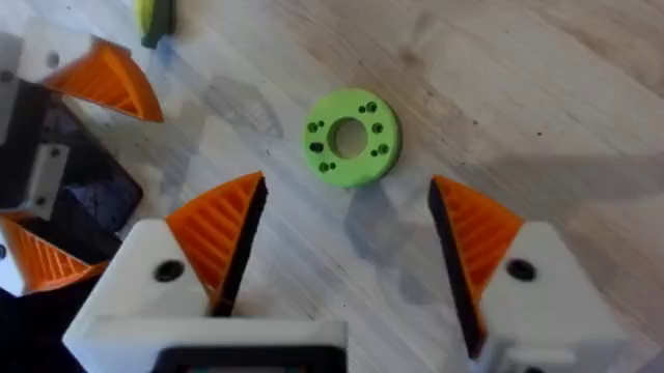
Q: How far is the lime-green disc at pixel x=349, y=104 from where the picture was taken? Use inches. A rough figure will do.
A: about 13 inches
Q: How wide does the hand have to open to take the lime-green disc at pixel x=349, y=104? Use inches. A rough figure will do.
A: about 3 inches
